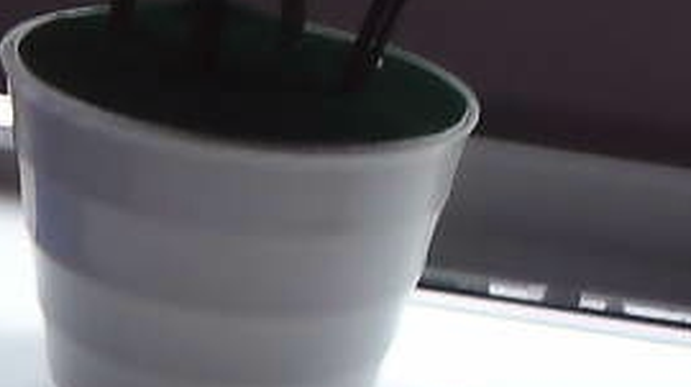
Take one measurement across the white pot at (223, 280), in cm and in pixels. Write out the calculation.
Physical span: about 12.5 cm
Edge pixels: (31, 232), (411, 286)
Apparent span = sqrt((411 - 31)^2 + (286 - 232)^2) = 384 px
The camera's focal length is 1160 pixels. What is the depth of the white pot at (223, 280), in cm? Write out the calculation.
Depth = focal length * physical span / apparent span = 1160 * 12.5 / 384 = 37.8 cm
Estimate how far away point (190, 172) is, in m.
0.330
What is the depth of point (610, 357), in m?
0.541
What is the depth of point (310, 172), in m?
0.331
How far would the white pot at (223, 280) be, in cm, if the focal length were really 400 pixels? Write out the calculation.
Depth = focal length * physical span / apparent span = 400 * 12.5 / 384 = 13.0 cm
